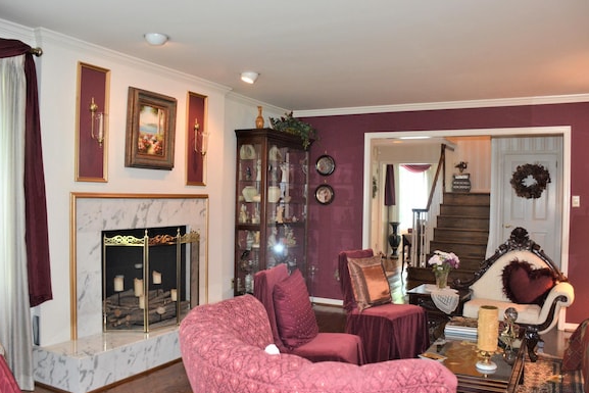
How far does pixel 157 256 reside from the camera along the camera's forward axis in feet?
15.2

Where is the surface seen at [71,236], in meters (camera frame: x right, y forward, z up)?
(-1.72, 3.90, -0.31)

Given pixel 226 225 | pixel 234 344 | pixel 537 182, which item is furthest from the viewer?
pixel 537 182

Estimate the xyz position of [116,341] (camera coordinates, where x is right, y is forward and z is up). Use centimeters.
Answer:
(-139, 395, -114)

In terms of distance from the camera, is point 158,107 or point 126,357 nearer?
point 126,357

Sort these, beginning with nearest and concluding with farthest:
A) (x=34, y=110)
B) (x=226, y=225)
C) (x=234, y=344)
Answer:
(x=234, y=344) < (x=34, y=110) < (x=226, y=225)

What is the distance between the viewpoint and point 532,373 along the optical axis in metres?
4.13

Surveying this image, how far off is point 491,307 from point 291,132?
383cm

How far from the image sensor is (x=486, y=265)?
512 centimetres

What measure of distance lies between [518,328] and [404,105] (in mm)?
3384

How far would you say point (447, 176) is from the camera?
9.87m

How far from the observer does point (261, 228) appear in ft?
19.4

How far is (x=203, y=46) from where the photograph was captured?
4.02 meters

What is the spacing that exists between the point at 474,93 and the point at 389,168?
7.05m

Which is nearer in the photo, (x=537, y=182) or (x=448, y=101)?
(x=448, y=101)

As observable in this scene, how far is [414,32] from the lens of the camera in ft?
11.7

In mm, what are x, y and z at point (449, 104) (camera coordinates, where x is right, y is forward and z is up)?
(1882, 6104, 1114)

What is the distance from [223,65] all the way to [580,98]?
3.90 m

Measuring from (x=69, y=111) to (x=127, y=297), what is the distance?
1629mm

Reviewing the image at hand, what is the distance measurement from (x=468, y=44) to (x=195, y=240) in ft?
9.79

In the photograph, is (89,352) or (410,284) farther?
(410,284)

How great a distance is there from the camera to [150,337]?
414 cm

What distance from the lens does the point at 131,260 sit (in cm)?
441
